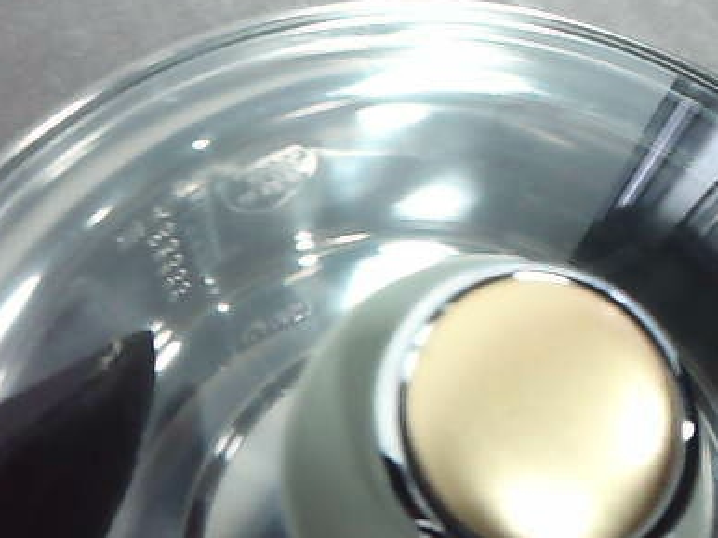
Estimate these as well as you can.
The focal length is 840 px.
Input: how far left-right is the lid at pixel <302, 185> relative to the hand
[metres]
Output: Roughly 0.038 m to the left.
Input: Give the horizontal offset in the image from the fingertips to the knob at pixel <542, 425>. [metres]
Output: 0.014 m to the right or so.
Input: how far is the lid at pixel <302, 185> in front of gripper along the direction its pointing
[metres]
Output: Around 0.099 m forward.
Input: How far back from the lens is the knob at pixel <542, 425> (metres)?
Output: It's about 0.119 m away.
